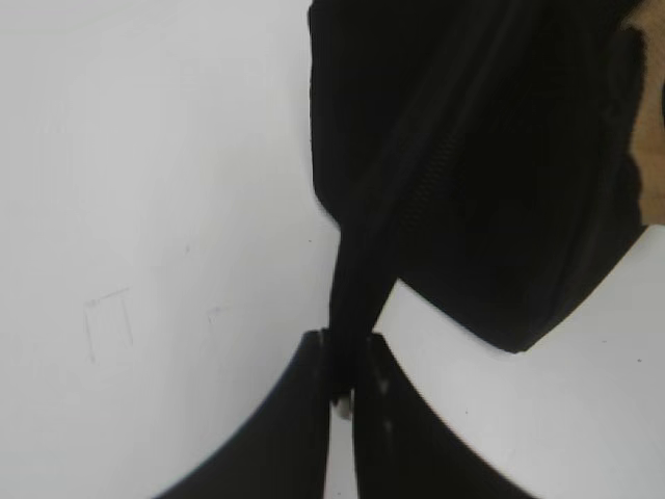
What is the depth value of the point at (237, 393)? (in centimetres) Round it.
30 cm

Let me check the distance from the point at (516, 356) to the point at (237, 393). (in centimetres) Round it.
16 cm

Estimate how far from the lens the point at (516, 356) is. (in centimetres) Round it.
28 cm

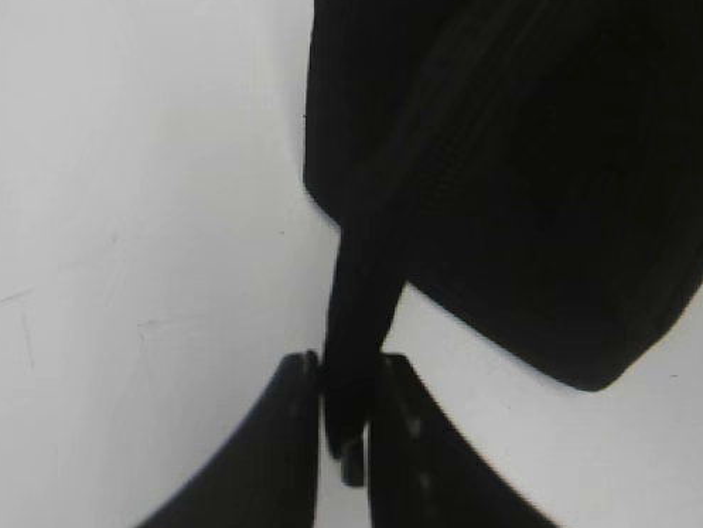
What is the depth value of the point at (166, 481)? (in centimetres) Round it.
30 cm

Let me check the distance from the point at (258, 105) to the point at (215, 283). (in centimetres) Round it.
9 cm

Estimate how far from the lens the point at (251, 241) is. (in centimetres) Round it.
32 cm

